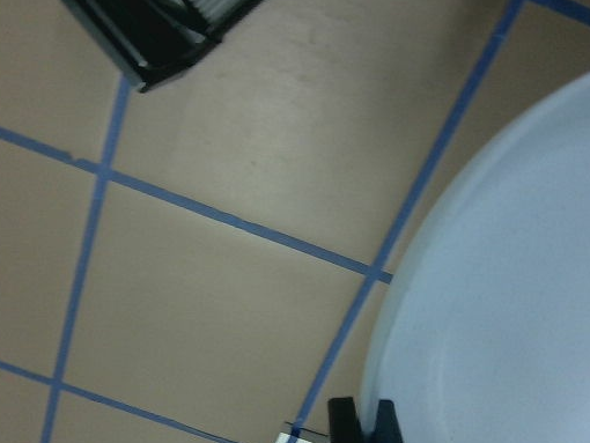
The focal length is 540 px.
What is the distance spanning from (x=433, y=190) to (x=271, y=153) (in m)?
0.130

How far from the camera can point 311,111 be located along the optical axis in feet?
1.332

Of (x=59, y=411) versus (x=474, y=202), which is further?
(x=59, y=411)

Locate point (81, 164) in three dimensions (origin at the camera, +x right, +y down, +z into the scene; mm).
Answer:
(-175, -46, 451)

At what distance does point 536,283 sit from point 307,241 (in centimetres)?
26.2

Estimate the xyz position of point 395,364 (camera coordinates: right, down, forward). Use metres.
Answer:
(0.036, 0.052, 0.190)

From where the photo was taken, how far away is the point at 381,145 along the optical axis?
0.408 meters

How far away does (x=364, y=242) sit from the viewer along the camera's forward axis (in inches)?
17.43

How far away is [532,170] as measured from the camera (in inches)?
7.44

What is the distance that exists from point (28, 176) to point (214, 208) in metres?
0.160

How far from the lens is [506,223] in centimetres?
19.3

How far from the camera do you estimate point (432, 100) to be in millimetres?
389

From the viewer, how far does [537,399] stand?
21.0 cm

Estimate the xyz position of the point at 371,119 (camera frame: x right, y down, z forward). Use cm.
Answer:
(5.8, -7.6, 40.2)

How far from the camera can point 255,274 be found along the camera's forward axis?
18.48 inches

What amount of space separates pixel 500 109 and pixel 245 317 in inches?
10.90

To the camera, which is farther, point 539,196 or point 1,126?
point 1,126

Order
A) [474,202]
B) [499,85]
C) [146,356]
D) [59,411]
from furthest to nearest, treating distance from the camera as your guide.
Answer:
[59,411]
[146,356]
[499,85]
[474,202]

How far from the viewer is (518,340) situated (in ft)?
0.671

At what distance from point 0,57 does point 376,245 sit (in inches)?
12.92

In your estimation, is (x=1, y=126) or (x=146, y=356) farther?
(x=146, y=356)

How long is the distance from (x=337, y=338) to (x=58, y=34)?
1.096ft

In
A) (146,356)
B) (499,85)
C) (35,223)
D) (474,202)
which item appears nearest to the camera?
(474,202)
